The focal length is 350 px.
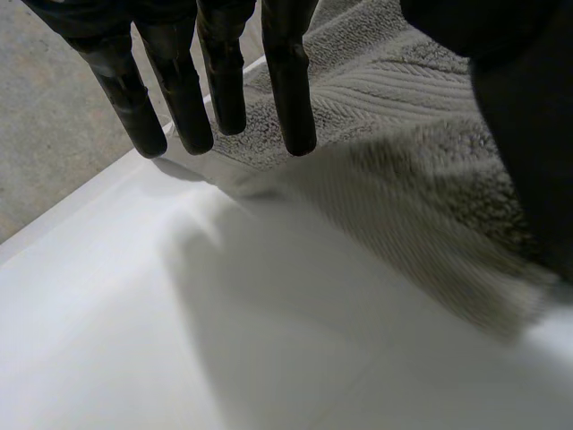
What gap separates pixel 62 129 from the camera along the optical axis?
0.494m

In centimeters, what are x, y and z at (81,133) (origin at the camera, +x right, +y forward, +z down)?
(-29.8, 50.7, -12.4)

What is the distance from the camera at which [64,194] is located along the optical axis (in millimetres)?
518

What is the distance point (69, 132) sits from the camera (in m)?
0.499

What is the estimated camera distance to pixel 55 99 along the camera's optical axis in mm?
481

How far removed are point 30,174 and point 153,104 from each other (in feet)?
0.654

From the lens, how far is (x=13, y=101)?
460mm

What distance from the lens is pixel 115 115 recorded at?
1.711 feet

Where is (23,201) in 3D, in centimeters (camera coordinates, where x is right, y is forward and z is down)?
(-37.6, 49.6, -2.4)

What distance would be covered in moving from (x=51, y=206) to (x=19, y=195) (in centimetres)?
4.1

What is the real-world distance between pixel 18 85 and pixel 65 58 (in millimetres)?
69

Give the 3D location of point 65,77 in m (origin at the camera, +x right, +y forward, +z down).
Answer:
(-0.305, 0.479, -0.193)

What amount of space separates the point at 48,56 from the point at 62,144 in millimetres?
115

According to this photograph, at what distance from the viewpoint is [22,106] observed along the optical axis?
18.33 inches

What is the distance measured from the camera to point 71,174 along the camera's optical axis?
20.27 inches

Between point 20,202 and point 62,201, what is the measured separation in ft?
0.172

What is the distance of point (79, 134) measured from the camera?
50.6 centimetres
